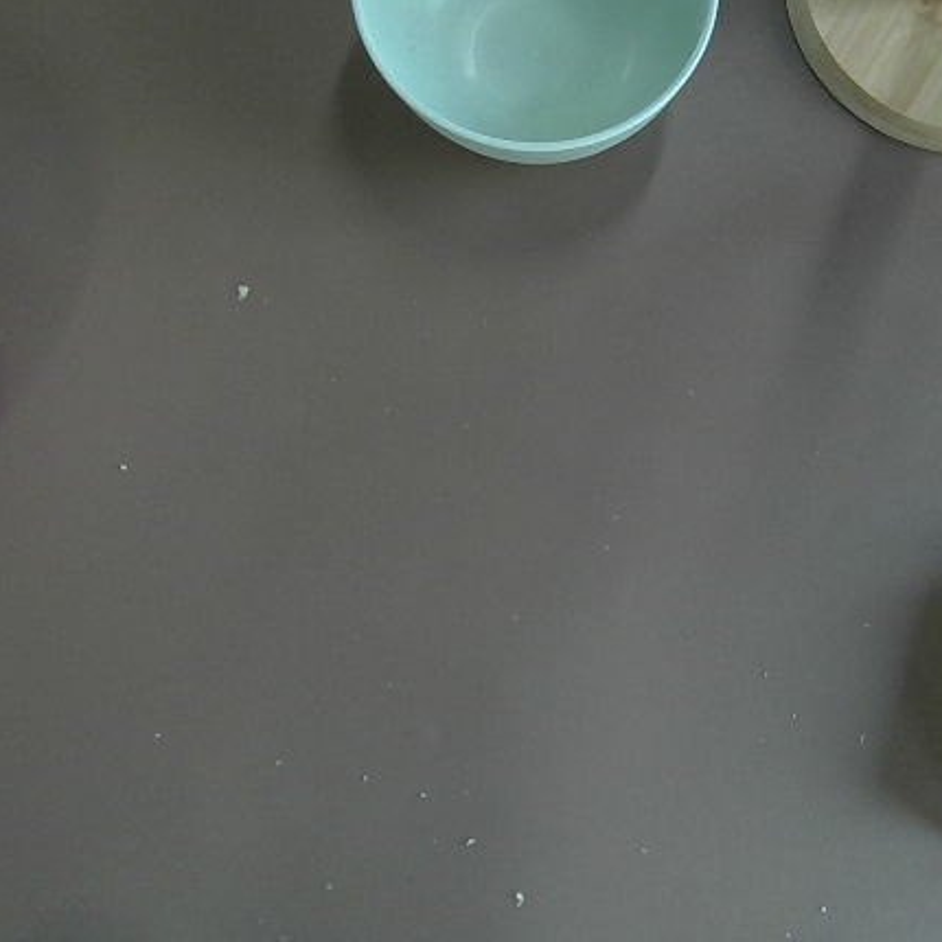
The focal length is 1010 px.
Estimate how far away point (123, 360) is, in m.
0.398
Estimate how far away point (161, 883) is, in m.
0.369
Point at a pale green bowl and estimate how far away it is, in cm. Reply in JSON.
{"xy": [535, 20], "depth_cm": 41.7}
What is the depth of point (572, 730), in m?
0.384
